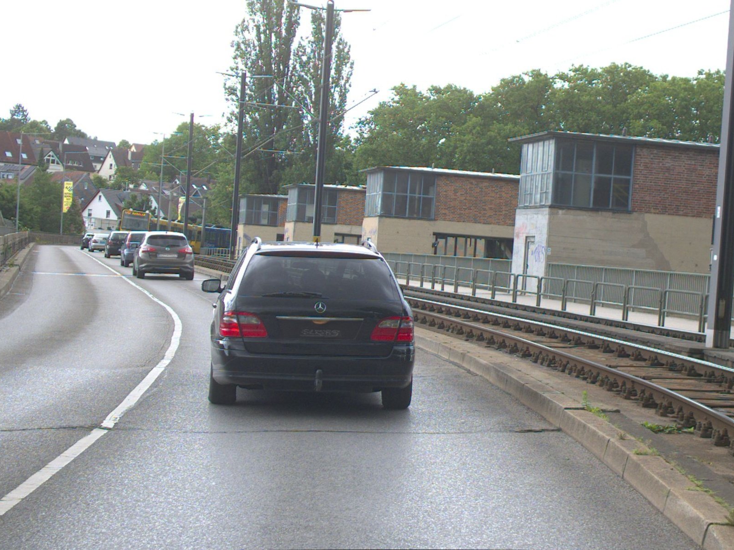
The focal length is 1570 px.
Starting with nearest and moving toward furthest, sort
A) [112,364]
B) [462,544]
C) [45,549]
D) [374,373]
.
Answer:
[45,549] < [462,544] < [374,373] < [112,364]

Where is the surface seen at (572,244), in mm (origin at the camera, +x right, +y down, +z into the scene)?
(6806, -994, 52009)

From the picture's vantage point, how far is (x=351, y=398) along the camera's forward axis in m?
12.7

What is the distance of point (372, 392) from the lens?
12745 mm

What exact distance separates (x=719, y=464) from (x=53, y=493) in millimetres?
4700

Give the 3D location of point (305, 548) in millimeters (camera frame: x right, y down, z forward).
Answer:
(-302, 1331, 7696)

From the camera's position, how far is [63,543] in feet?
25.2

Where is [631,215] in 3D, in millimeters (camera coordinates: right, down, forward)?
(8862, -1984, 52405)

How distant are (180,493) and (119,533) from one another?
1.29 metres

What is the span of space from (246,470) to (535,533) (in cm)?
256

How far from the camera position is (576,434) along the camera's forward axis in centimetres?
1240

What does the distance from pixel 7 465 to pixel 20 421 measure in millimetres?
2040

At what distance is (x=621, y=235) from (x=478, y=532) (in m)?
44.8

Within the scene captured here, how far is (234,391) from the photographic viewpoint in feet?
43.7

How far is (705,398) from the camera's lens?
15.3m

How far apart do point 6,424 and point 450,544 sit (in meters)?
5.16

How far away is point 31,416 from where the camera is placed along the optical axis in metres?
12.4

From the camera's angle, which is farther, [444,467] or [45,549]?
[444,467]

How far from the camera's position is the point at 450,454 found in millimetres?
11165

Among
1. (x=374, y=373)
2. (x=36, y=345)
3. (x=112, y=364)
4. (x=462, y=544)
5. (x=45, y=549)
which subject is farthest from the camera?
(x=36, y=345)

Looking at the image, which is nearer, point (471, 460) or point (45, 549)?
point (45, 549)

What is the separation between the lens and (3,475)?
9.58 m

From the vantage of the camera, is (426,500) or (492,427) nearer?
(426,500)
